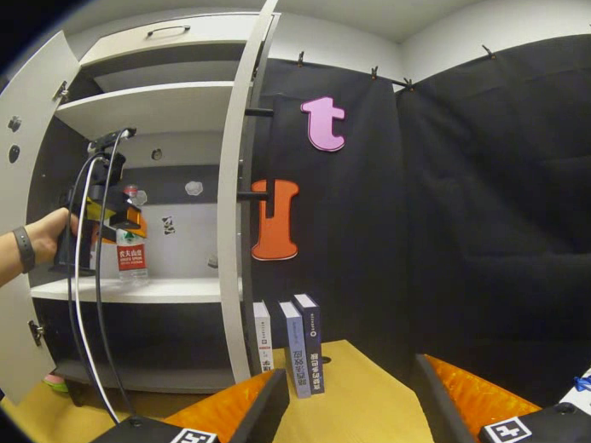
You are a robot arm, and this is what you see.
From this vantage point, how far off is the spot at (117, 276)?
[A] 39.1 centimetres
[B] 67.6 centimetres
[B]
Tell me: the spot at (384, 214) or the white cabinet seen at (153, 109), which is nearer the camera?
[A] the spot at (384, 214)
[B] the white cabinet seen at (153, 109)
[B]
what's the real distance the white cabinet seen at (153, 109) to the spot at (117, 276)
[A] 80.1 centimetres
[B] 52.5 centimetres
[B]
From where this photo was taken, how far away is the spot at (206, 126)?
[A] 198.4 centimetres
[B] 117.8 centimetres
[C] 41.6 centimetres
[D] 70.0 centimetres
[D]
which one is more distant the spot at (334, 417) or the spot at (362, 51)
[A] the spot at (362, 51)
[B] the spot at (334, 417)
[A]
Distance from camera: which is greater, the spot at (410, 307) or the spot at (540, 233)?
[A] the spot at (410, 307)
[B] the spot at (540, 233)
[A]
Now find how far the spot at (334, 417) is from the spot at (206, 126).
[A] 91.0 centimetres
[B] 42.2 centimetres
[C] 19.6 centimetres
[A]
